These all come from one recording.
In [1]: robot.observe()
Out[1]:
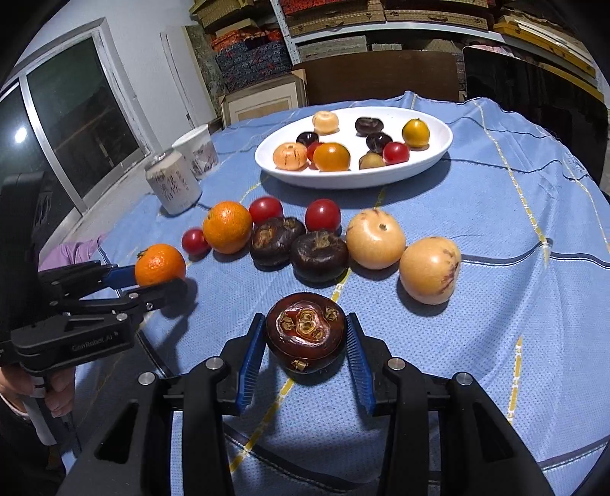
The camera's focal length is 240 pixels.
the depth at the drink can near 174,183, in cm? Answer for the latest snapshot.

Roughly 27.3 centimeters.

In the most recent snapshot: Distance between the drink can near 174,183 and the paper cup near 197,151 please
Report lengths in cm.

Straight line: 9.6 centimeters.

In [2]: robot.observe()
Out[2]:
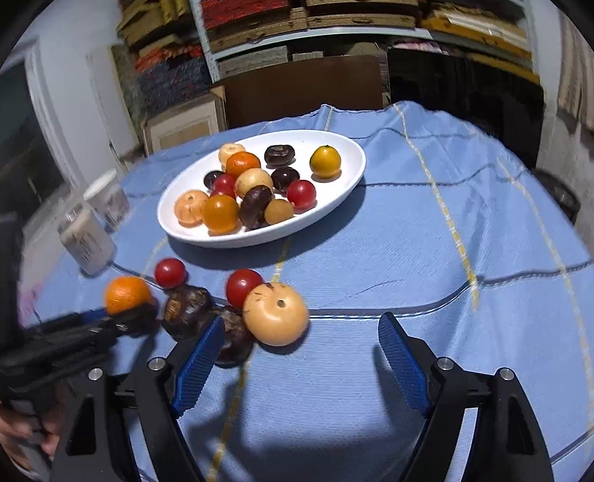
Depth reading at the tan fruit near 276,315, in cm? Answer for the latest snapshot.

Depth: 13.4 centimeters.

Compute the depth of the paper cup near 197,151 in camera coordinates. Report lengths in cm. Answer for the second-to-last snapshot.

33.1 centimeters, roughly.

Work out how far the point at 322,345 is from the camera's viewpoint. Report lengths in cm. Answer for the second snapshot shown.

It's roughly 14.3 centimeters from the lens.

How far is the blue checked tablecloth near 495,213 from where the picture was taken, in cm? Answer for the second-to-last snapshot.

Somewhere near 16.1 centimeters.

